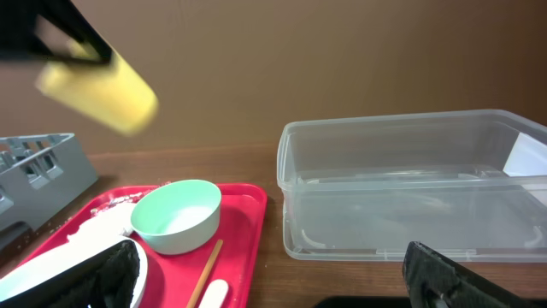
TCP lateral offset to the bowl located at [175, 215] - left by 6 inches
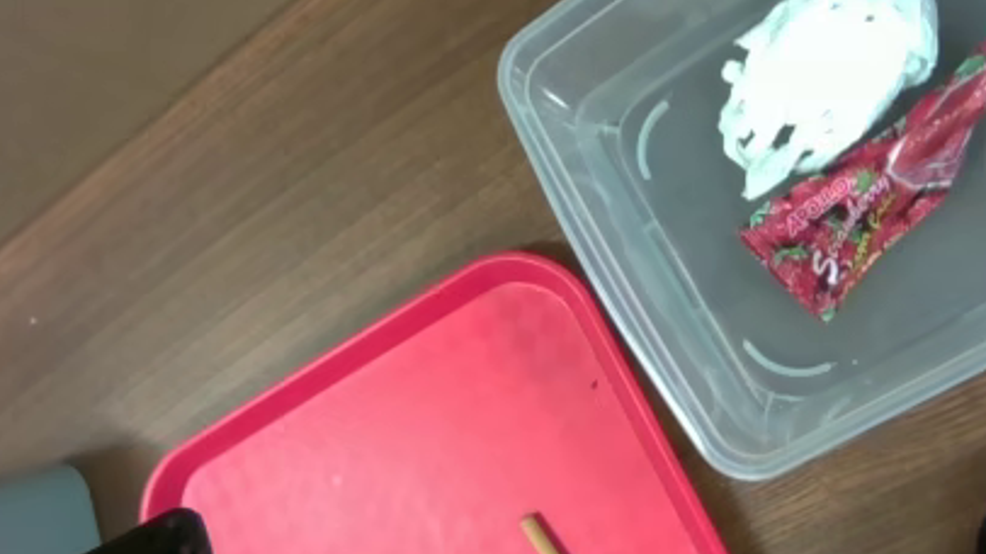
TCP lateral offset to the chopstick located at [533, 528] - left by 1 inch
